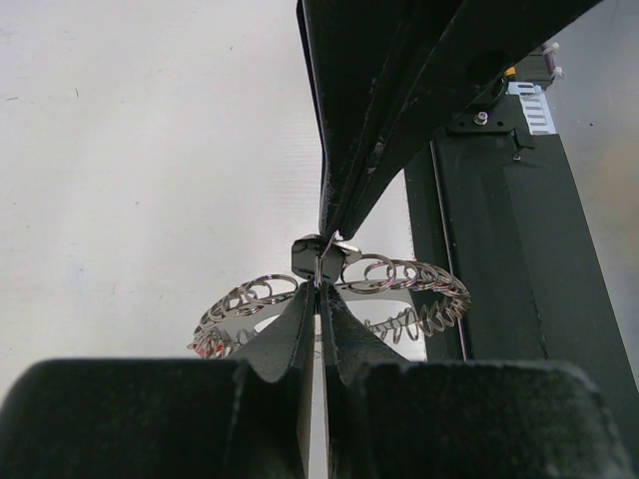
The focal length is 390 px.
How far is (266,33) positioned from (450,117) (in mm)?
433

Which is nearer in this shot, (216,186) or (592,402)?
(592,402)

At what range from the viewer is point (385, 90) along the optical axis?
8.7 centimetres

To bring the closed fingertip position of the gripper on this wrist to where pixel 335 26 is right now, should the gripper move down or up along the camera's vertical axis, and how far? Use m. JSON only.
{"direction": "up", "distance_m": 0.059}

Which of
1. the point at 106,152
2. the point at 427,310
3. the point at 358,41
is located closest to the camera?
the point at 358,41

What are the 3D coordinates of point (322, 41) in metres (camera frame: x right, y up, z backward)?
(0.000, 0.041, -0.078)

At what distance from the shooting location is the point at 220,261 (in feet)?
1.144

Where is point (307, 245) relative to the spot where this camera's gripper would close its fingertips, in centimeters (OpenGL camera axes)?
(-0.4, 1.7, -1.3)

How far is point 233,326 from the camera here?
189mm

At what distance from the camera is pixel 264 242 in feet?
1.168

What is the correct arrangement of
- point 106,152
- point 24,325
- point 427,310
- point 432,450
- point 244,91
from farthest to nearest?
point 244,91 > point 106,152 > point 24,325 > point 427,310 > point 432,450

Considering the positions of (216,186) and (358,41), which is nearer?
(358,41)

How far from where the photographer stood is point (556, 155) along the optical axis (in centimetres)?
39.5

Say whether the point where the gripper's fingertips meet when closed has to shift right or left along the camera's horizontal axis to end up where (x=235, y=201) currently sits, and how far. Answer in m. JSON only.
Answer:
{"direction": "left", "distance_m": 0.080}

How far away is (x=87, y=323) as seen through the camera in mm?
325

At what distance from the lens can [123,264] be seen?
346 mm

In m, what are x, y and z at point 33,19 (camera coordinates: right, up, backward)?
(-0.338, 0.266, -0.456)

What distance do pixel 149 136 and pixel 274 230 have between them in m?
0.168

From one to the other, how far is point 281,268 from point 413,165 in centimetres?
17.2

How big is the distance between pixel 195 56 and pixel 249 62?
0.062 metres

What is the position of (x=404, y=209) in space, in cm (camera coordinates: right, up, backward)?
(8.0, 3.5, -37.5)

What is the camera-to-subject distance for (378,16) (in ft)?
0.236

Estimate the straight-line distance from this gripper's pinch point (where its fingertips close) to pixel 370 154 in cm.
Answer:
6.3

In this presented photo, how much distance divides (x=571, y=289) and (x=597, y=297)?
0.023 metres

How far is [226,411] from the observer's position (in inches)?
1.38

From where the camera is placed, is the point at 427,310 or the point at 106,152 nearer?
the point at 427,310

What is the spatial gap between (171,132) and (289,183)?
136mm
